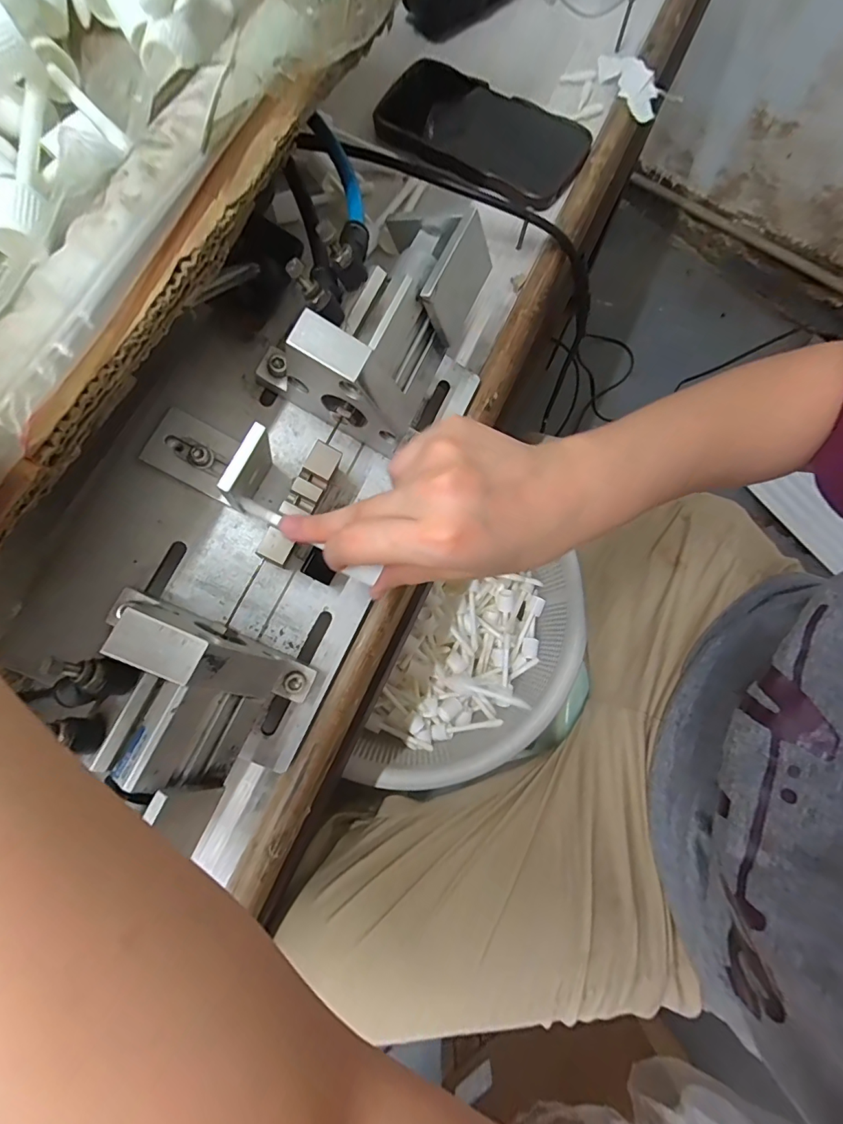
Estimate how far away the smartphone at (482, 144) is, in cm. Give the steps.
Edges: (385, 92), (575, 176)
Physical size across the view ≈ 16.8 cm
Size in the image = √((575 - 385)² + (176 - 92)²) = 208 px
Focal length ≈ 460 px
Distance from the camera = focal length · physical size / size in the image = 460 · 16.8 / 208 = 37.2 cm
